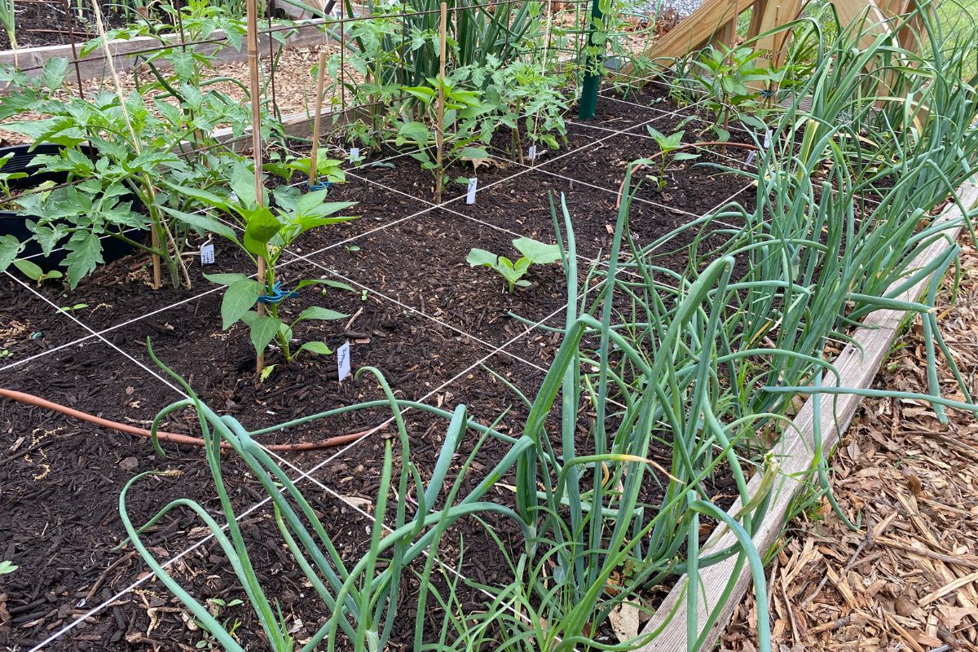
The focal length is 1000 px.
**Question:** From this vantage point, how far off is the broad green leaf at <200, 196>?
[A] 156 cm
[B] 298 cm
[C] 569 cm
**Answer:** A

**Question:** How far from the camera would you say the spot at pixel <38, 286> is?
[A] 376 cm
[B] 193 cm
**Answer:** B

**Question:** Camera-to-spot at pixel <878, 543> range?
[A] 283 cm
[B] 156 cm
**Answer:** B

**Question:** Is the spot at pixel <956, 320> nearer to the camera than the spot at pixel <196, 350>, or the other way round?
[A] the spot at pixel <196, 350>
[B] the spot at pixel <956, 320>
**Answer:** A

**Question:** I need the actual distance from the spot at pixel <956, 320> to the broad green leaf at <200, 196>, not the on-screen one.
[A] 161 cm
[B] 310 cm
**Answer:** A

